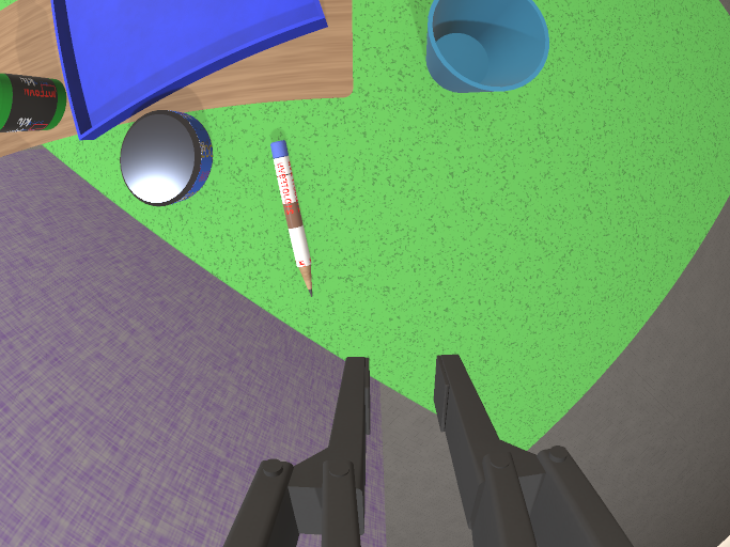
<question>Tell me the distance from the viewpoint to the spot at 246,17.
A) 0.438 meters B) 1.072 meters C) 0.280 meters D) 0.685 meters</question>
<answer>C</answer>
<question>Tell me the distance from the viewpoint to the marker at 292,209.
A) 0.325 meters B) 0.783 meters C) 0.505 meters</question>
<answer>A</answer>
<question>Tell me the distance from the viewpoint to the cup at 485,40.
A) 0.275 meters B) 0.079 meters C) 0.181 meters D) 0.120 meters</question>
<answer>A</answer>
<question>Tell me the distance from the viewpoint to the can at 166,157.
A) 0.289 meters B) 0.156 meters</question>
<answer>A</answer>
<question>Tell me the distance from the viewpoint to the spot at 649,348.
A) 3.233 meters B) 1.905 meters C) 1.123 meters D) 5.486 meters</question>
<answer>C</answer>
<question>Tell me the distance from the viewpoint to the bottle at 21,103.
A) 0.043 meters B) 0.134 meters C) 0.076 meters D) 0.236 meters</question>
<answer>D</answer>
